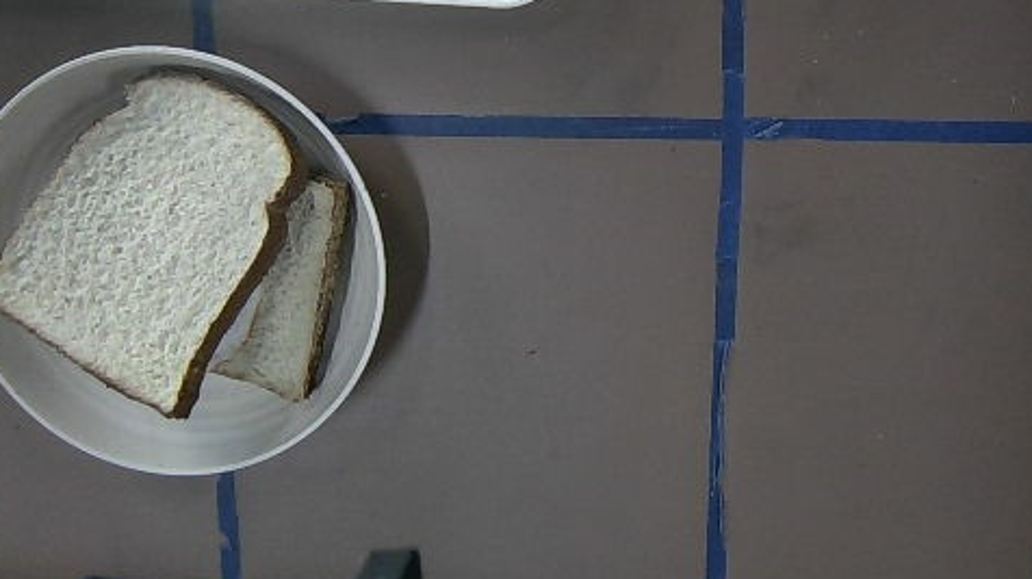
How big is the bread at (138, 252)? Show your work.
True span ≈ 13.4 cm
Edges: (78, 363), (227, 91)
Apparent span = √((227 − 78)² + (363 − 91)²) = 310 px
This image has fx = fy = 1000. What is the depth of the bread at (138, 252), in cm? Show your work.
Distance = focal length × true span ÷ apparent span = 1000 × 13.4 ÷ 310 = 43.2 cm
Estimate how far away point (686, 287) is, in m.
0.479
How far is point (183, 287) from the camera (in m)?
0.436
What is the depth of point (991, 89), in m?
0.461
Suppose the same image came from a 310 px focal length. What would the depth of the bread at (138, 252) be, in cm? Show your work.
Distance = focal length × true span ÷ apparent span = 310 × 13.4 ÷ 310 = 13.4 cm
